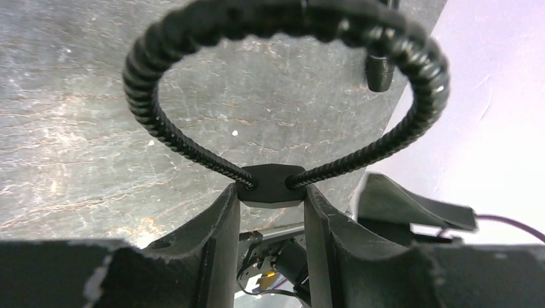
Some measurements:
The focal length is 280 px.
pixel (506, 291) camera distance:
3 cm
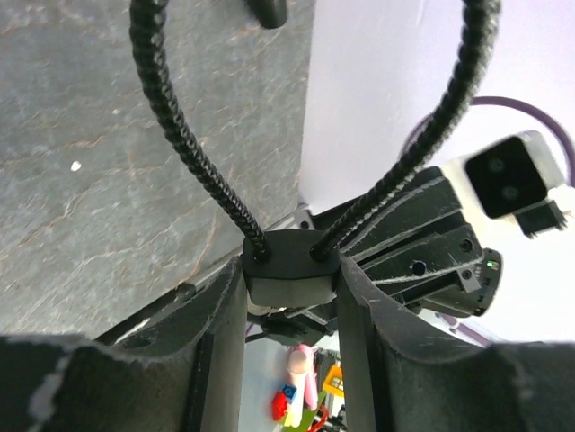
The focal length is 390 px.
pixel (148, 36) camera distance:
6 cm
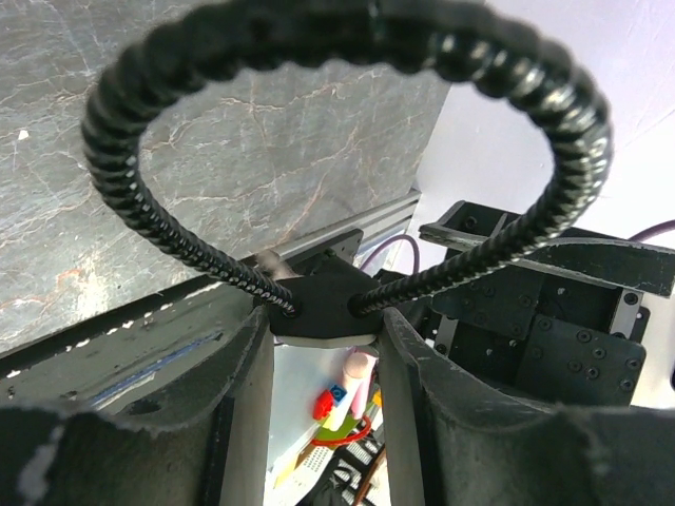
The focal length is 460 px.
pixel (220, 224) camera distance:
35 cm
